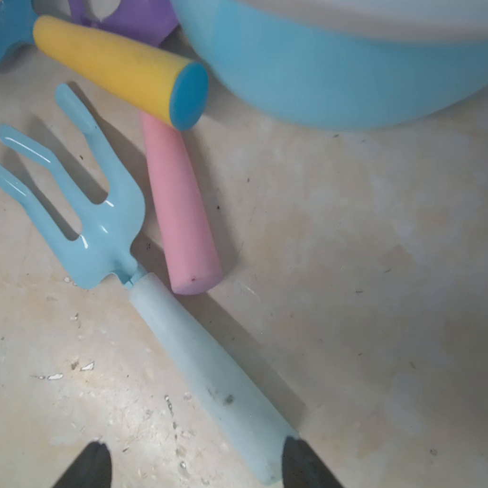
Depth aside, aligning with the light-blue fork at 97,255 needs a move of 5.4 cm to the left and 1.6 cm up.
Along where the gripper points, the separation between its tips and the light-blue fork at 97,255 is 8.9 cm.
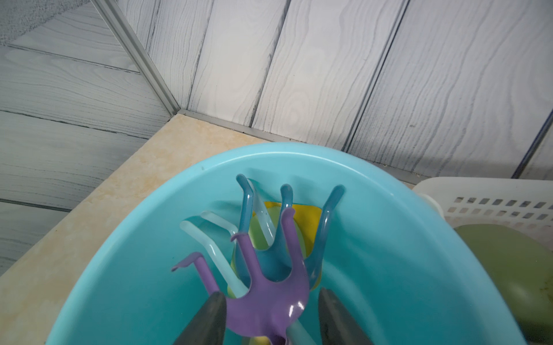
Along where the gripper points, the separation between its tips and the blue bucket at 412,283 is 1.4 cm.
